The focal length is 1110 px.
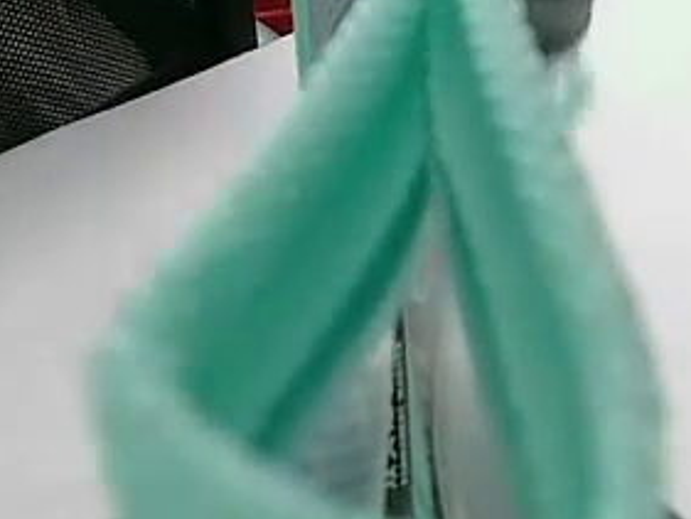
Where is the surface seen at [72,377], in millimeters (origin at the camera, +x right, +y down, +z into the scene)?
(-83, 36, 355)

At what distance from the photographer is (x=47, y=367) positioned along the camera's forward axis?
1.183 ft

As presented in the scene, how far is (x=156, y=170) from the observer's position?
1.429ft

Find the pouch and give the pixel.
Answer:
[404,320]

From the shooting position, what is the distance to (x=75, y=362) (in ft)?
1.180

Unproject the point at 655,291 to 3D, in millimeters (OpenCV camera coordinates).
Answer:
(107, 11, 379)

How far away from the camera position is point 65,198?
17.22 inches

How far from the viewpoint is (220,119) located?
456mm

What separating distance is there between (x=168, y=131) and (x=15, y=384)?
136 mm

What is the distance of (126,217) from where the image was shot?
417 millimetres

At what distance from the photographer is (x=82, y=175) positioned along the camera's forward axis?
1.467ft

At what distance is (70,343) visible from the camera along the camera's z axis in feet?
1.206
